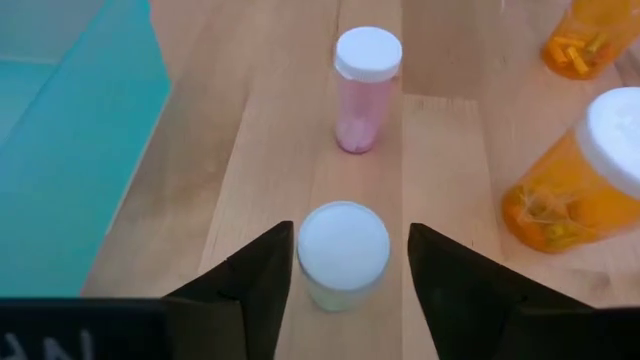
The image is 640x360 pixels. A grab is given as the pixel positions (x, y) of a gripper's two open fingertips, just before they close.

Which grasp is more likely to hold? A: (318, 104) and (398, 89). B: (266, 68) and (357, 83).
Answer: A

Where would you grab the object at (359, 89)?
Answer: [[312, 92], [411, 105]]

